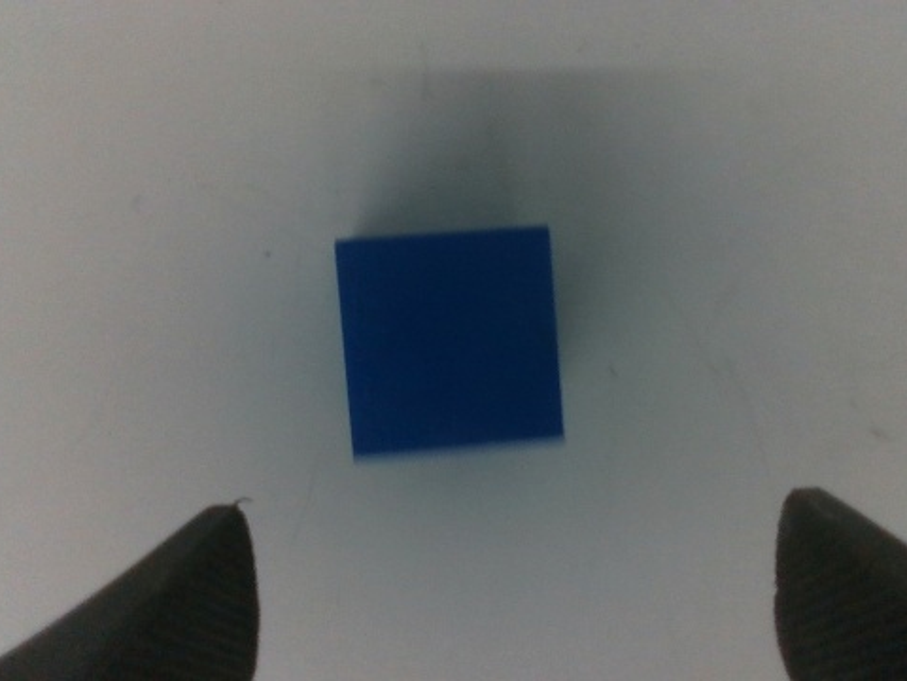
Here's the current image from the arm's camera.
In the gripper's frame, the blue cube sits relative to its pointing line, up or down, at 1.3 cm up.
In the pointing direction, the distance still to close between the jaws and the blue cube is 8.4 cm.
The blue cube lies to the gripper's left.
